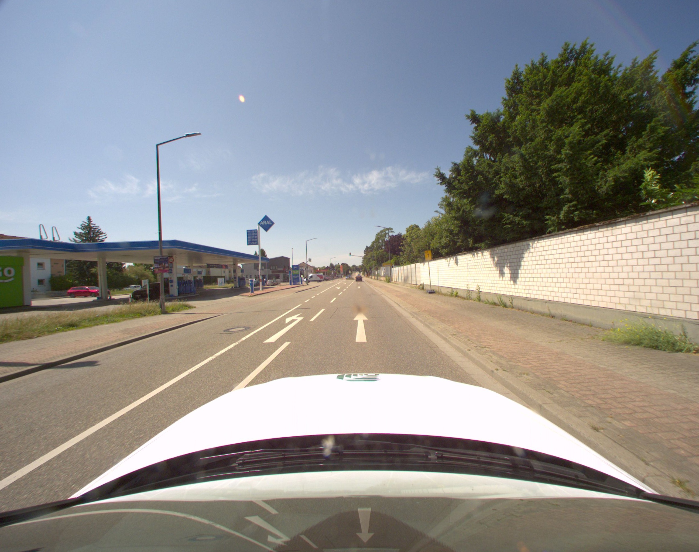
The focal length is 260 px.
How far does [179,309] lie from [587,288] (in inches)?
679

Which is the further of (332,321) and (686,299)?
(332,321)

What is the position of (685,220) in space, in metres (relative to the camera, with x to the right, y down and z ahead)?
(5.34, -0.85, 4.22)

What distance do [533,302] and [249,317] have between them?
10.3m

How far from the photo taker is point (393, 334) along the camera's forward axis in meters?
6.61

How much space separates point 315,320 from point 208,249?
23.3 metres

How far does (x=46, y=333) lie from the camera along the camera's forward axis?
823 cm

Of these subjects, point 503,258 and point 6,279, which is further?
point 6,279

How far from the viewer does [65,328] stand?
29.2 feet

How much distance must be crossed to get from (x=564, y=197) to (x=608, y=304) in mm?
2796

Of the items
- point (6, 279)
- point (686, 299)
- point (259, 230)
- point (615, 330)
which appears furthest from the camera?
point (259, 230)

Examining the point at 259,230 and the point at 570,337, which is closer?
the point at 570,337

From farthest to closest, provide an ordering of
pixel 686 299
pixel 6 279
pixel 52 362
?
pixel 6 279
pixel 52 362
pixel 686 299

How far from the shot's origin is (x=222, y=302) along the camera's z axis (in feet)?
66.1

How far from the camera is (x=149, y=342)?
7.02m

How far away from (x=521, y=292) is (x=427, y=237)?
41.2ft

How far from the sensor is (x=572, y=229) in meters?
6.33

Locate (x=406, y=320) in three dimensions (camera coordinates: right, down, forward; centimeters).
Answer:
(169, 147, 854)

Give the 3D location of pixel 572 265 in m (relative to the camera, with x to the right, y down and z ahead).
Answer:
(5.39, -0.22, 6.46)

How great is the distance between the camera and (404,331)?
6842mm

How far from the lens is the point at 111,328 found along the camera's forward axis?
29.9 ft

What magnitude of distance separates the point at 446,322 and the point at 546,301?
2.89 metres

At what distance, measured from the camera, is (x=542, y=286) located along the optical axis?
24.7 feet
